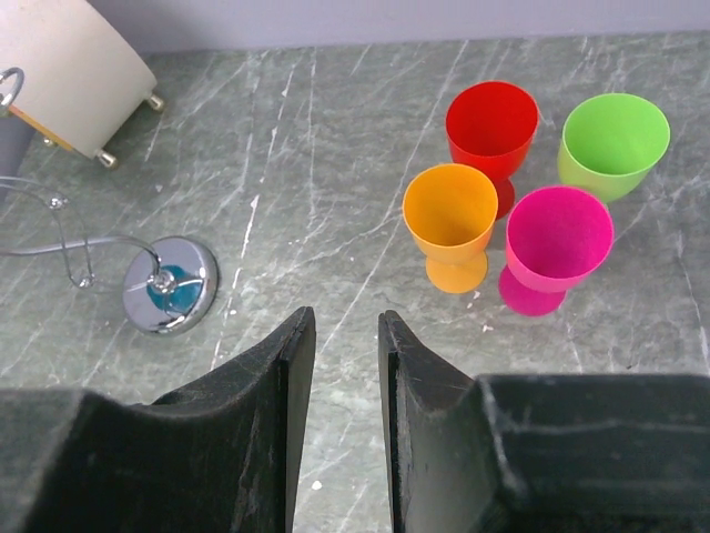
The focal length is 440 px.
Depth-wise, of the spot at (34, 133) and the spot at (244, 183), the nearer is the spot at (244, 183).
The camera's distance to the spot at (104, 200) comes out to 71.2 cm.
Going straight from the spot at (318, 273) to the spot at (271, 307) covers 7.7 cm.
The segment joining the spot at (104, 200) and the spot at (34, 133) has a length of 26.4 cm.
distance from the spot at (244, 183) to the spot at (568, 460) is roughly 66.7 cm
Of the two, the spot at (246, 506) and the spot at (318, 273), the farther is the spot at (318, 273).
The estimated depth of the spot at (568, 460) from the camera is 3.1 cm.
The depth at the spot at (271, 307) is 58.0 cm.
